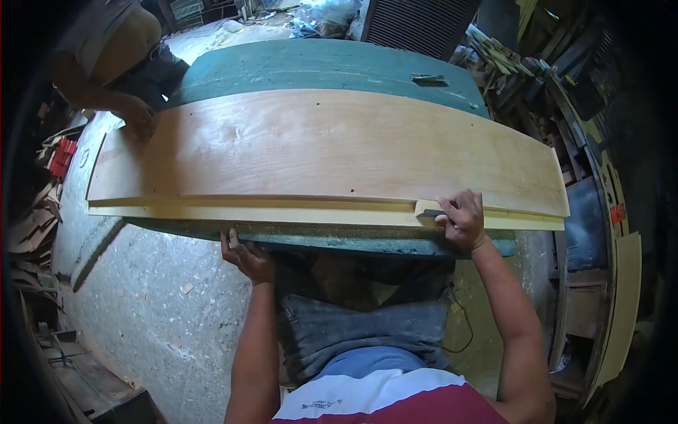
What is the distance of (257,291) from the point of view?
0.455m

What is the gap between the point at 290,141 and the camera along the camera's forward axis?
17.75 inches

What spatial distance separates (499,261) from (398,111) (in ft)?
1.406

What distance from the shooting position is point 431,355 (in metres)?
0.448

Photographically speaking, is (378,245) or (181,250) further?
(181,250)

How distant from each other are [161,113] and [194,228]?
1.383 ft

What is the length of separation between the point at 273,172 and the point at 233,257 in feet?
0.704

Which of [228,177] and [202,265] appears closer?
[228,177]

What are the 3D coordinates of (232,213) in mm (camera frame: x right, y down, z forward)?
(-230, -19, 431)

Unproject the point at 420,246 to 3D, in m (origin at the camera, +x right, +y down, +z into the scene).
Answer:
(0.189, 0.055, 0.471)

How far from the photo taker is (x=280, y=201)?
435 mm

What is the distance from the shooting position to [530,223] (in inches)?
19.04

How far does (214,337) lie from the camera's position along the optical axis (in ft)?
3.111

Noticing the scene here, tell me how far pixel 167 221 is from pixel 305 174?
1.223 ft

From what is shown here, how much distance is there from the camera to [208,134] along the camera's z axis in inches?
17.36

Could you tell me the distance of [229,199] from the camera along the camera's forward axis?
1.395 feet

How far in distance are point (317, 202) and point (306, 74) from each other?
45.2cm

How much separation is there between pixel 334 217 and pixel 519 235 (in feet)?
5.147

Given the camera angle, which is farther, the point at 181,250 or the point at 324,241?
the point at 181,250

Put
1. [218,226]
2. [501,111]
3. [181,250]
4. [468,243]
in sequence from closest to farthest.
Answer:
[468,243] < [218,226] < [181,250] < [501,111]

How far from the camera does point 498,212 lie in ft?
1.576

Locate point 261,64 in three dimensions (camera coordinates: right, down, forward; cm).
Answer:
(-26.9, -54.9, 56.7)

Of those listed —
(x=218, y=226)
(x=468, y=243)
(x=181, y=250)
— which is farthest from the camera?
(x=181, y=250)
